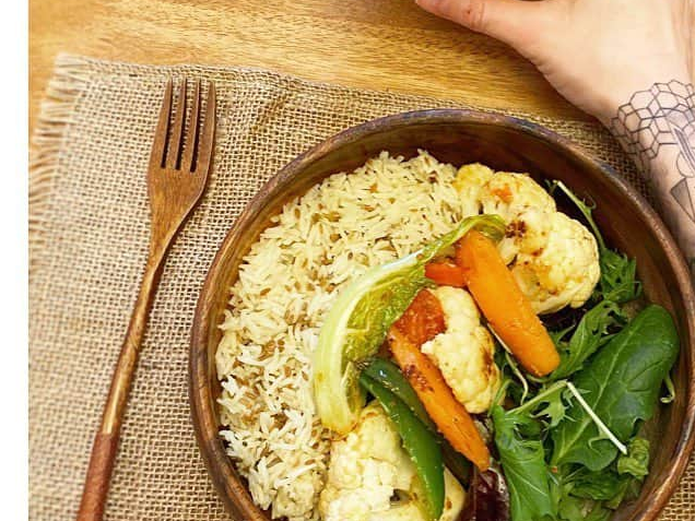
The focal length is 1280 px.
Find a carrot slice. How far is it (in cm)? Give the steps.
Location: (437, 398)
Endpoints: (390, 330), (486, 468)
Apparent size = √((486 - 390)² + (468 - 330)²) = 168 px
Actual size ≈ 6.6 cm
Depth = focal length · actual size / apparent size = 1280 · 6.6 / 168 = 50.3 cm
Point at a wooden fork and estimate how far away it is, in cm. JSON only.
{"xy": [168, 217], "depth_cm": 55.9}
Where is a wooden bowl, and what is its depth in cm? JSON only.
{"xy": [620, 234], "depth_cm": 53.9}
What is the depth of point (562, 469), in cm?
51.4
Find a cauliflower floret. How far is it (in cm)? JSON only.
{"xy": [375, 498], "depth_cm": 48.1}
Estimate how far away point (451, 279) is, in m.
0.519
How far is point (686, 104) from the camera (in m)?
0.569
